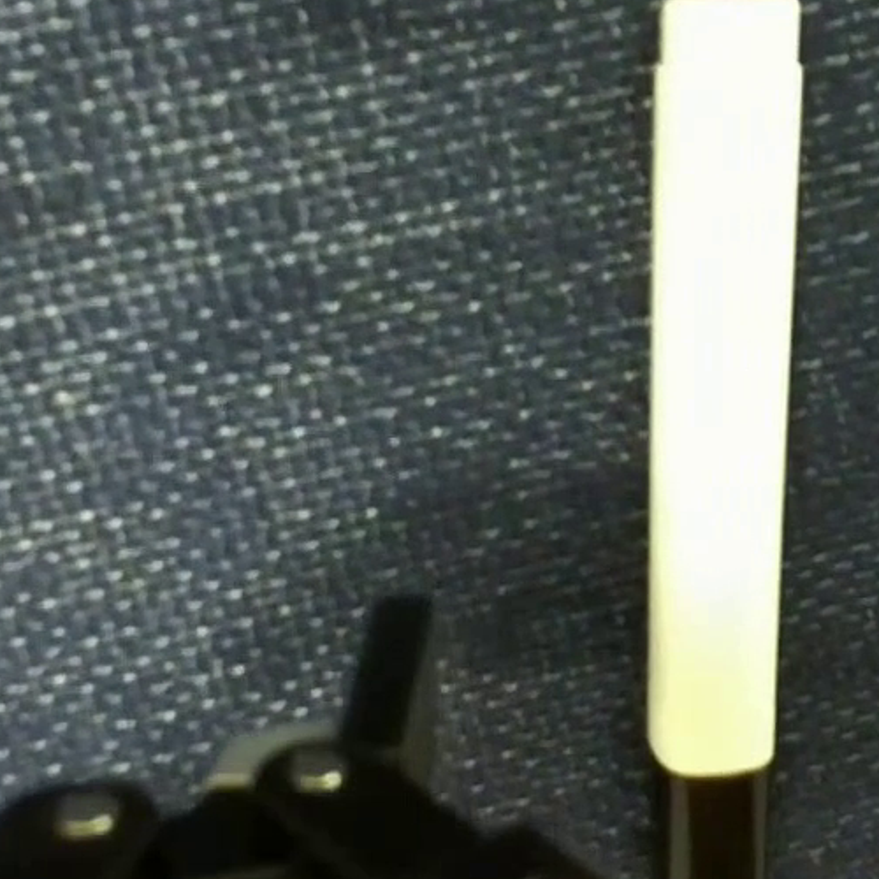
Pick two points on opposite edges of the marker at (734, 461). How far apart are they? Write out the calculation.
Physical size ≈ 1.9 cm
Opposite edges: (649, 459), (786, 463)
Size in pixels = √((786 - 649)² + (463 - 459)²) = 137 px
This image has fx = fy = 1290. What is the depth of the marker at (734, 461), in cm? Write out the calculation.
Distance from the camera = focal length · physical size / size in pixels = 1290 · 1.9 / 137 = 17.9 cm
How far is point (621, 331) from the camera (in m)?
0.178
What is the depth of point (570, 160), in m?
0.168
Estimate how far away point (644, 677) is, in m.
0.198
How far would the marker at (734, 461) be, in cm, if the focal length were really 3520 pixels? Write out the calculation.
Distance from the camera = focal length · physical size / size in pixels = 3520 · 1.9 / 137 = 48.8 cm
